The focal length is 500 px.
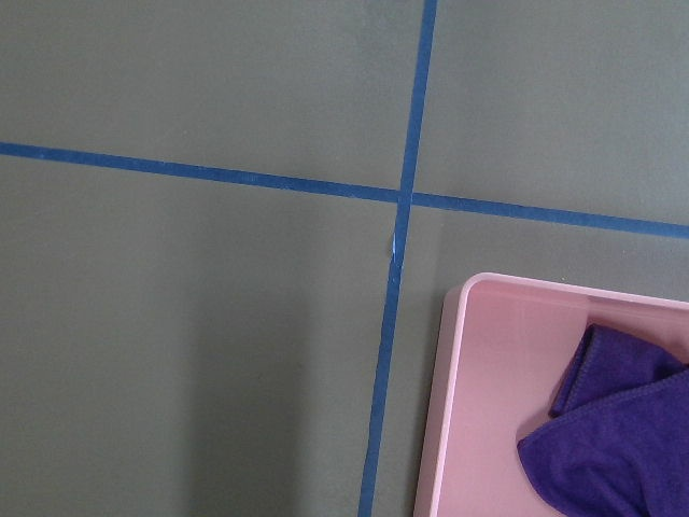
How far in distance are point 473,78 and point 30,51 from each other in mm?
355

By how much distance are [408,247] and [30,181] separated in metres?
0.305

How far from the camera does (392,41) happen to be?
391 millimetres

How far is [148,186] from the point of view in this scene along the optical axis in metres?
0.393

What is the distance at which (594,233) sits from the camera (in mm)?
382

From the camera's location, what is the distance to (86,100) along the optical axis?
397mm

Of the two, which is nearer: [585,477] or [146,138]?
[585,477]

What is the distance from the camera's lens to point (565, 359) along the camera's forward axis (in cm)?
37.7

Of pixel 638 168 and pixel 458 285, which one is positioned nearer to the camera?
pixel 458 285

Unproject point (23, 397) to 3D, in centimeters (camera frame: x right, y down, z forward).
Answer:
(-25.4, 11.1, 39.1)

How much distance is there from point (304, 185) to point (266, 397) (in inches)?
6.59

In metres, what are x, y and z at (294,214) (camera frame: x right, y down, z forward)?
(-0.040, -0.033, 0.389)

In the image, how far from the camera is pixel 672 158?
38.2 centimetres

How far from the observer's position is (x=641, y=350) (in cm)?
35.9

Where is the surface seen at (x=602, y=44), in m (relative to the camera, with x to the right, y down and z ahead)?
(0.199, -0.165, 0.386)

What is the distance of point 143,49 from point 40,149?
0.377 ft

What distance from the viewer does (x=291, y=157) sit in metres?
0.391

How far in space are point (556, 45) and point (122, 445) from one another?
1.507ft

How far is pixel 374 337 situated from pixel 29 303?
10.77 inches

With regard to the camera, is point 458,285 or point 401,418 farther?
point 401,418

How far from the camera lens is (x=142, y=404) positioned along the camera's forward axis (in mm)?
388
